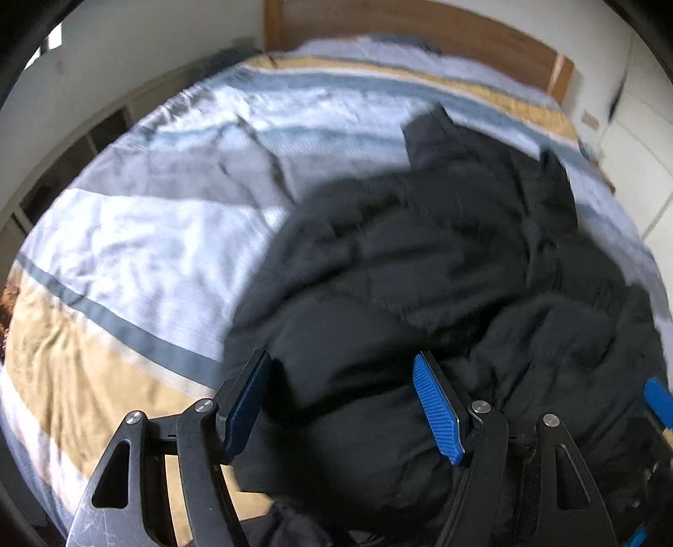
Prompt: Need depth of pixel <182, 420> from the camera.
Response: 6.1 cm

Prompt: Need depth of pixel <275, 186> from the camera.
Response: 31.4 cm

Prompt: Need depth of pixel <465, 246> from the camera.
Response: 14.6 cm

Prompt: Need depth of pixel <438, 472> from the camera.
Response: 8.3 cm

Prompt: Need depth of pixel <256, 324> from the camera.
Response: 13.8 cm

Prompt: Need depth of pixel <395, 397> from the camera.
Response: 10.2 cm

